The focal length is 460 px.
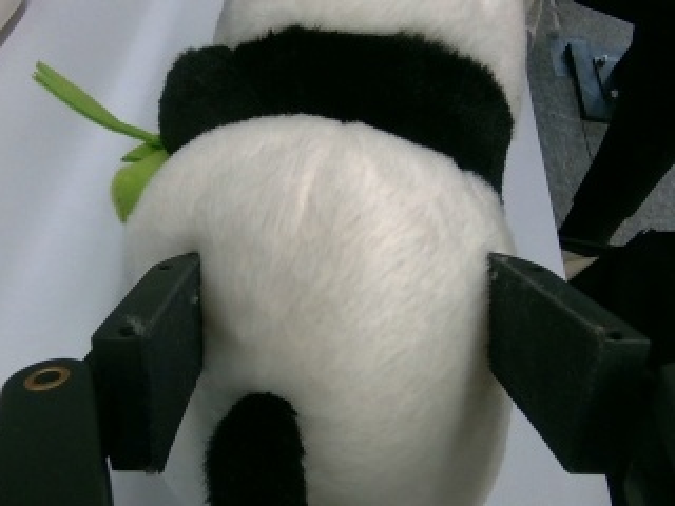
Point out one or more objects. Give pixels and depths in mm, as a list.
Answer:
- fur [332, 262]: 76 mm

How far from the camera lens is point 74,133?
0.835 ft

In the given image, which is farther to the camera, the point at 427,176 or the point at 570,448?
the point at 427,176

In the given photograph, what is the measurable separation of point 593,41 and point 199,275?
1.626 m

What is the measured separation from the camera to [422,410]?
0.081m

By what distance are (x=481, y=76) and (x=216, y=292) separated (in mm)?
92

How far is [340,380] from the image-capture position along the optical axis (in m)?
0.076

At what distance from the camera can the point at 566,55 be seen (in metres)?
1.338

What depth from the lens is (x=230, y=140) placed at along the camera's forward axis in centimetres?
9.0

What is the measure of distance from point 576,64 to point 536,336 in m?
1.468

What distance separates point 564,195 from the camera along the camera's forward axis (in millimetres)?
1110

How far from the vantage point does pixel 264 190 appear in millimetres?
81

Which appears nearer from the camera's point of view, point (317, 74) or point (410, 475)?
point (410, 475)

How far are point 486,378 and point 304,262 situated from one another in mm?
43

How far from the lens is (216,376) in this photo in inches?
3.39

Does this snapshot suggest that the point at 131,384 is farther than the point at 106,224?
No

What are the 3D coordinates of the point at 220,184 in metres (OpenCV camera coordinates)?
(-0.022, -0.013, 0.086)

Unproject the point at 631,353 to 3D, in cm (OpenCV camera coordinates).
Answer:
(3.8, 1.3, 6.2)
